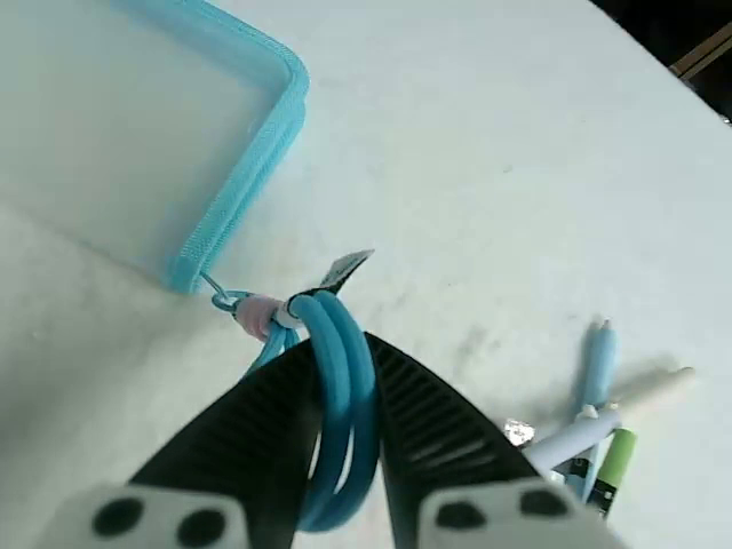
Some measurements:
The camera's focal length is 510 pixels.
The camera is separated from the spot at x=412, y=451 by 0.093 m.
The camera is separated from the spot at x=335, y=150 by 0.265 m.
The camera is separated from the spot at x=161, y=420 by 0.208 m.
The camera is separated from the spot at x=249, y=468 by 0.089 m.
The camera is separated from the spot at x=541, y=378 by 0.254 m.
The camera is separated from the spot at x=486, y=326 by 0.255 m.
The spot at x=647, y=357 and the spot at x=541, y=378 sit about 0.065 m from each other.
